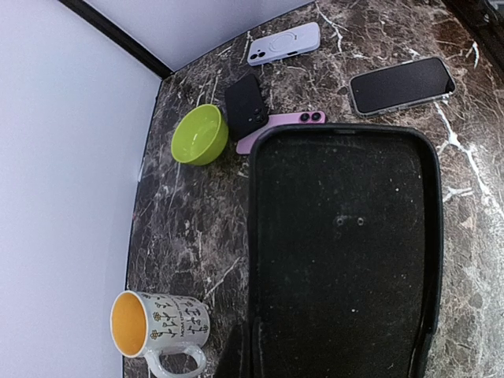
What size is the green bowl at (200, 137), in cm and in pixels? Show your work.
Real size ≈ 10.9 cm
Opposite edges: (188, 163), (216, 106)
Apparent size = √((216 − 188)² + (163 − 106)²) = 64 px
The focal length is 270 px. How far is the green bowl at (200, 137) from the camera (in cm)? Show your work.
Depth = focal length × real size / apparent size = 270 × 10.9 / 64 = 46.0 cm
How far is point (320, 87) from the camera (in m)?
0.397
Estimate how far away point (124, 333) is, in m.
0.306
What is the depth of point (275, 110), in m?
0.432
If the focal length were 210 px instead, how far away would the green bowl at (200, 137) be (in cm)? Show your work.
Depth = focal length × real size / apparent size = 210 × 10.9 / 64 = 35.8 cm
